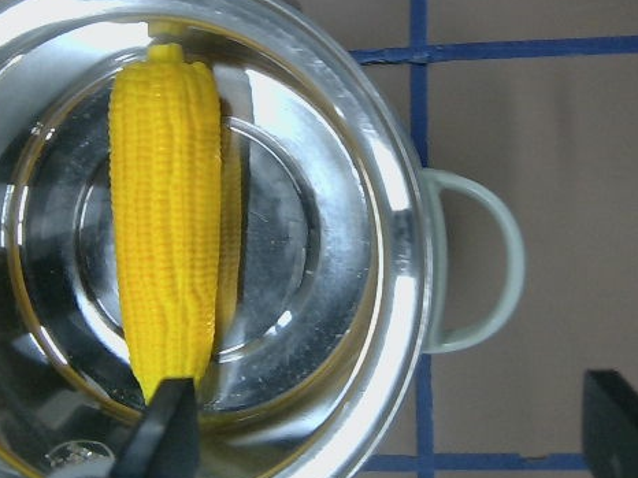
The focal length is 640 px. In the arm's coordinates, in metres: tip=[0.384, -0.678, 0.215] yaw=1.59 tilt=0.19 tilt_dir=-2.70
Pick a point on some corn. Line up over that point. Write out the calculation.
Corn: at (166, 192)
Going straight down, the gripper lands at: (389, 325)
Gap right in the image: about -0.100 m
Gap up in the image: about 0.054 m
Image right, in the arm's axes = (cos(yaw), sin(yaw)) = (cos(1.59), sin(1.59)) = (-0.019, 1.000)
Image up, in the arm's axes = (-sin(yaw), cos(yaw)) = (-1.000, -0.019)
Move = gap right * image right + gap up * image up = -0.100 * (-0.019, 1.000) + 0.054 * (-1.000, -0.019) = (-0.052, -0.101) m
Goal = tip + move = (0.384, -0.678) + (-0.052, -0.101) = (0.332, -0.779) m
Distance to move = sqrt((-0.052)^2 + (-0.101)^2) = 0.114 m
Lined up to begin with (within 0.02 m)? 0.114 >= 0.02, so no
